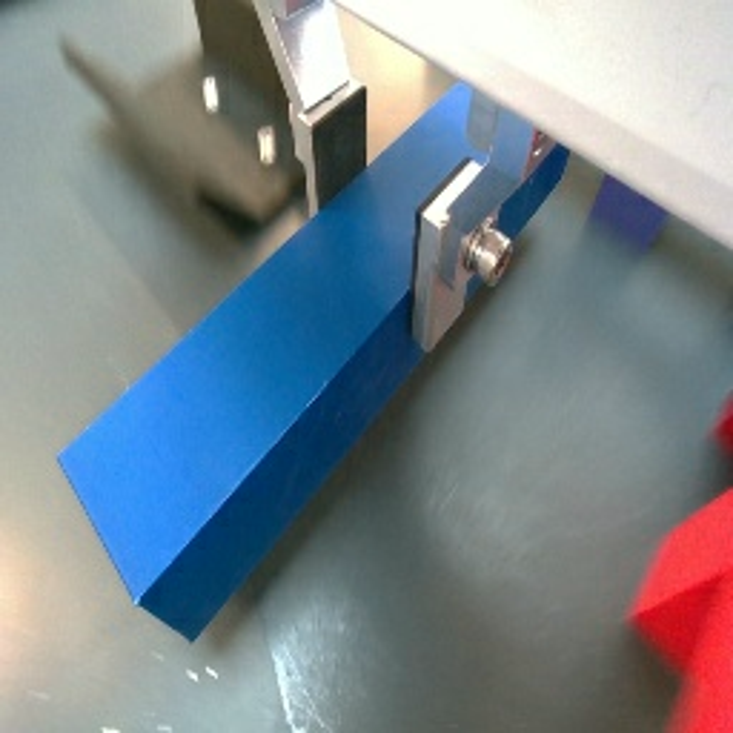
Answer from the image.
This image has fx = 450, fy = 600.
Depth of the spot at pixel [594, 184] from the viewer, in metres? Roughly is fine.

0.24 metres

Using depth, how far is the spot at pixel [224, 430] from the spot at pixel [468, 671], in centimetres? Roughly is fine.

10 centimetres

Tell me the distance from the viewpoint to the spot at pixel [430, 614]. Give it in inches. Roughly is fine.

6 inches

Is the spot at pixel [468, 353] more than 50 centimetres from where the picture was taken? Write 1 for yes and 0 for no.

0

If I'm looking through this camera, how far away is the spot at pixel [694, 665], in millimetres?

136 millimetres

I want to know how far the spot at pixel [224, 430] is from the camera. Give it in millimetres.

101 millimetres

